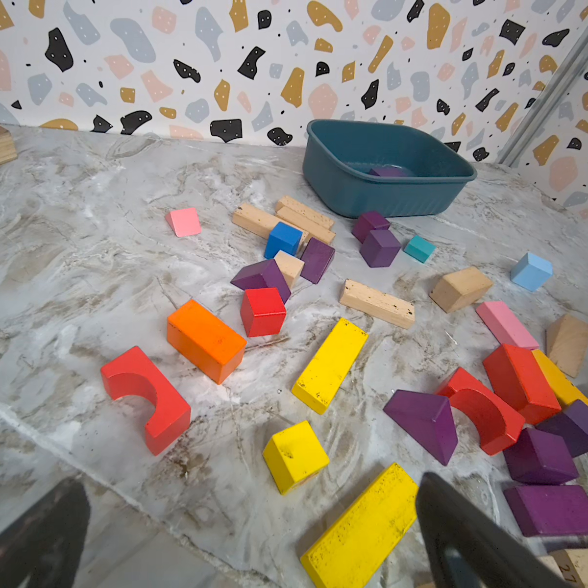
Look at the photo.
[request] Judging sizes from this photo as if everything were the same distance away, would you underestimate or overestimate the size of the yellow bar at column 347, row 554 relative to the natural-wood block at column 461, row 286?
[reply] Overestimate
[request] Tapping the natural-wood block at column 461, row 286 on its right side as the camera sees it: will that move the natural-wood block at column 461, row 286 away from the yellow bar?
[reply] No
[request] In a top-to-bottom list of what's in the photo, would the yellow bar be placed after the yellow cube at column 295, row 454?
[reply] Yes
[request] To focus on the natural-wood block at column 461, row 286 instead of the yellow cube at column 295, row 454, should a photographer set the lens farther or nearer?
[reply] Farther
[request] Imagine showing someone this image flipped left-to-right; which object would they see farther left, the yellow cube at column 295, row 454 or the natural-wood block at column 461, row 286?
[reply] The natural-wood block
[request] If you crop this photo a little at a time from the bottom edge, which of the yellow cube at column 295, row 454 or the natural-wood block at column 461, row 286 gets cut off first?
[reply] The yellow cube
